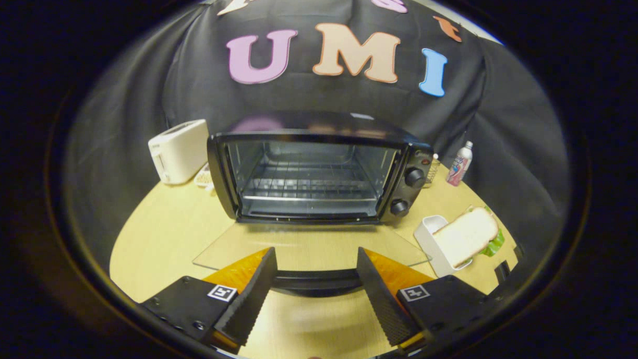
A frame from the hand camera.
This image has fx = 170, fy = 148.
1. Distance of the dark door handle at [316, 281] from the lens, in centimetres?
17.9
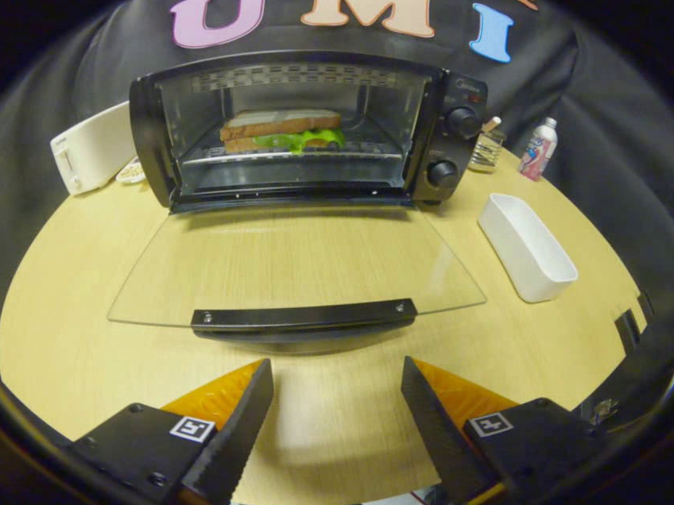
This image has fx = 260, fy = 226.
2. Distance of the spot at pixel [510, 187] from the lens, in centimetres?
42.4
